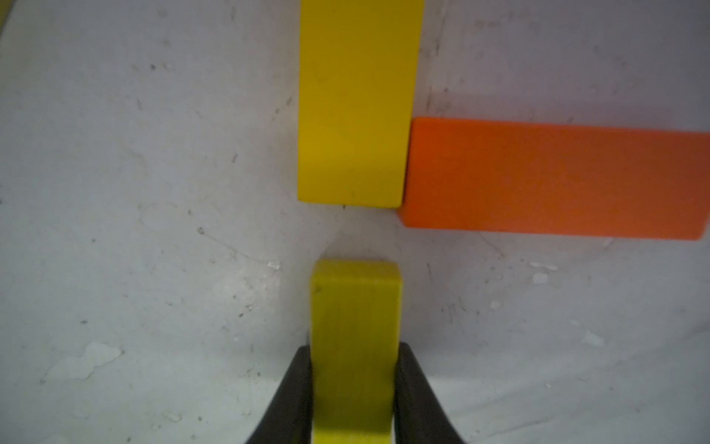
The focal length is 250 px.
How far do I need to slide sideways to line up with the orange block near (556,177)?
Looks like 2.2 inches to the right.

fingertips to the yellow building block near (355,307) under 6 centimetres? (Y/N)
Y.

